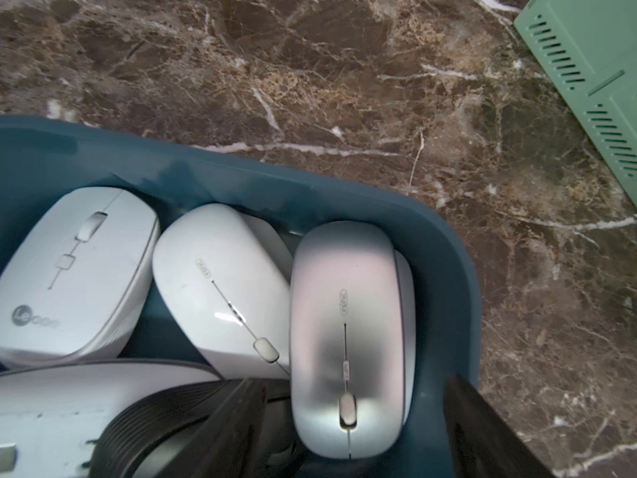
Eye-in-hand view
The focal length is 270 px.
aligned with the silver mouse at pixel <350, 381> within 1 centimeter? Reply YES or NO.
NO
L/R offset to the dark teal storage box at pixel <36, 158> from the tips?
left by 14.4 centimeters
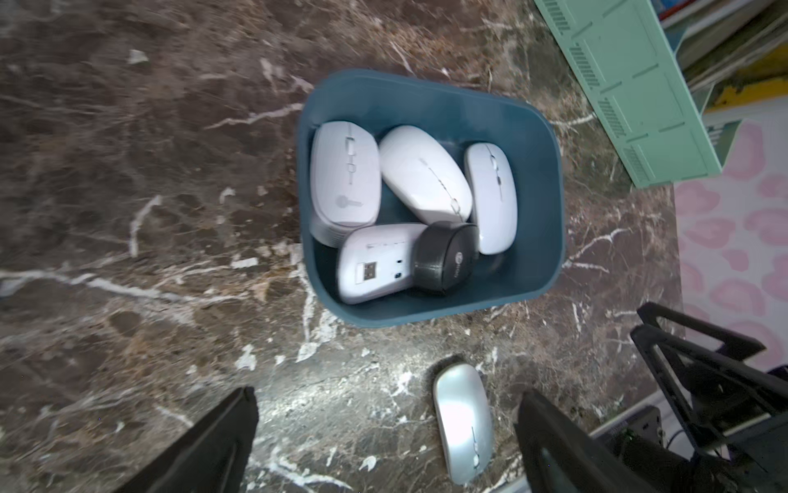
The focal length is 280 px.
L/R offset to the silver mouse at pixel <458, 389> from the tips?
right by 7.2 centimeters
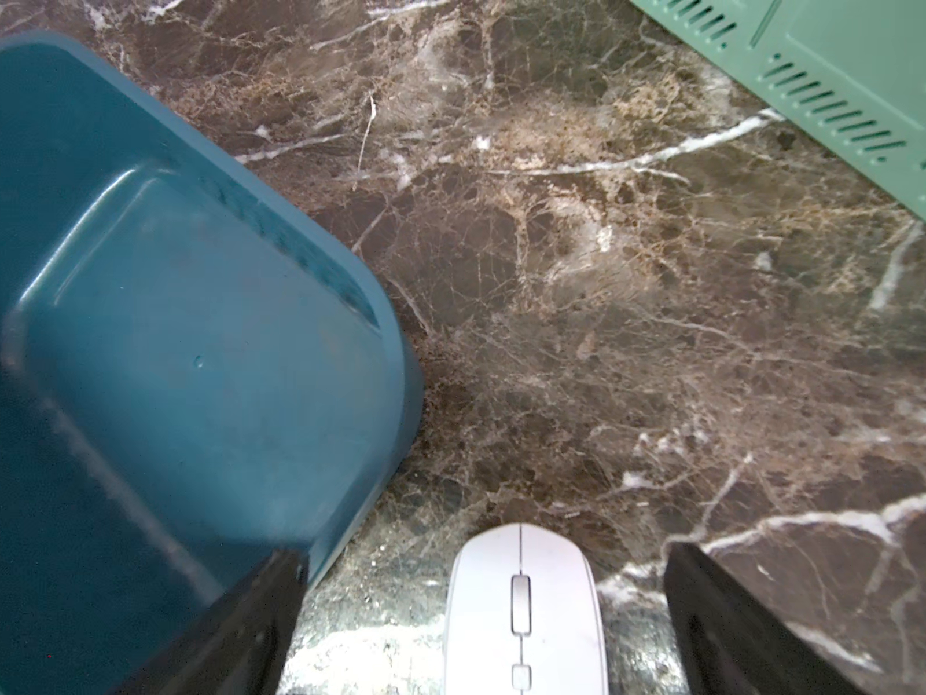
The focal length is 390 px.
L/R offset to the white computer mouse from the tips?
right by 1.5 centimeters
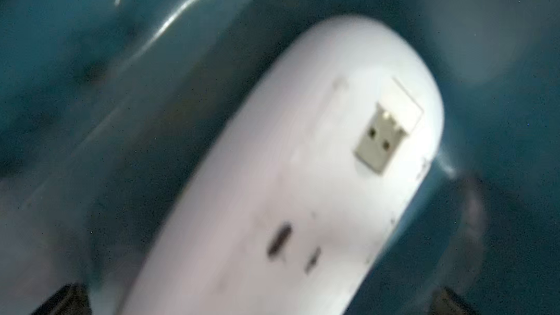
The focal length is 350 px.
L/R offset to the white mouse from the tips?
right by 1.0 centimeters
